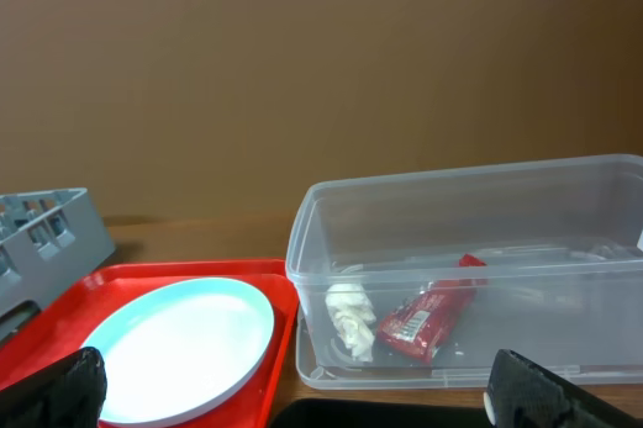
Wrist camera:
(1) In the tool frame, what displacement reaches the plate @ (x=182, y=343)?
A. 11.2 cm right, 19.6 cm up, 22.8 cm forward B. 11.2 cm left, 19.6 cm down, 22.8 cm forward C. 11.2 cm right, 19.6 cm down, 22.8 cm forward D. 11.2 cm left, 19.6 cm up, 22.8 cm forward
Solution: B
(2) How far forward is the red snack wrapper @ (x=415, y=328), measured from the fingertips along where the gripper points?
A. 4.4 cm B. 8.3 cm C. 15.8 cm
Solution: C
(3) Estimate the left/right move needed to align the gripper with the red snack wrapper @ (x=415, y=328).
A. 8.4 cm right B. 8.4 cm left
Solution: A
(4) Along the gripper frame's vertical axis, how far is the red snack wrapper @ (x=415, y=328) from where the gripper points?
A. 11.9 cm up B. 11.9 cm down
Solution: B
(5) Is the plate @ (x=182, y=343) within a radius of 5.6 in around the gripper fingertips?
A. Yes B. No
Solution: B
